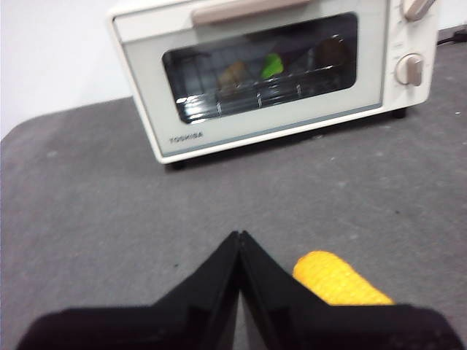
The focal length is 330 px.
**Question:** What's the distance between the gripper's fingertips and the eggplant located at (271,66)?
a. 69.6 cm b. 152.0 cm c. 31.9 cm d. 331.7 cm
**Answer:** c.

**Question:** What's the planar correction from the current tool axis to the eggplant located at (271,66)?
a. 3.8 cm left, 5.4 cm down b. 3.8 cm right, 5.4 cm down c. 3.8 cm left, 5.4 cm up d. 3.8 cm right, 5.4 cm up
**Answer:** d.

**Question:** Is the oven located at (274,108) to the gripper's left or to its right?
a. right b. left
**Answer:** a.

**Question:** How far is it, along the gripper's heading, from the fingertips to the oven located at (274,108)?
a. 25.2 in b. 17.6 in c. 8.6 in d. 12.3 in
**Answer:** d.

